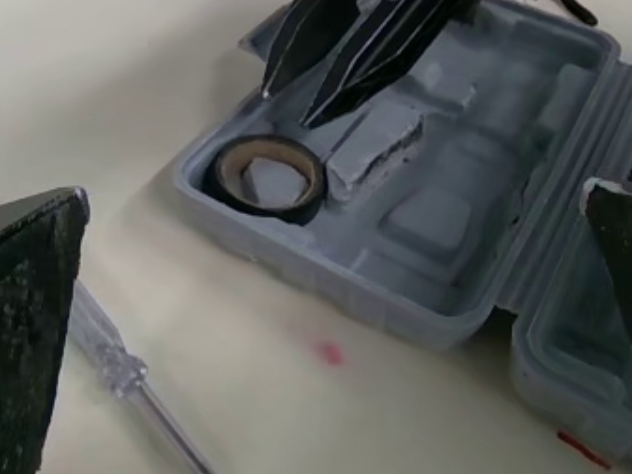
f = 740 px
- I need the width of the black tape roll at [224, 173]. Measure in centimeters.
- Width-wise, the black tape roll at [224, 173] comes in at 4.1 cm.
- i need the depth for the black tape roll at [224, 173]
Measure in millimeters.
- The distance between the lens and the black tape roll at [224, 173] is 260 mm.
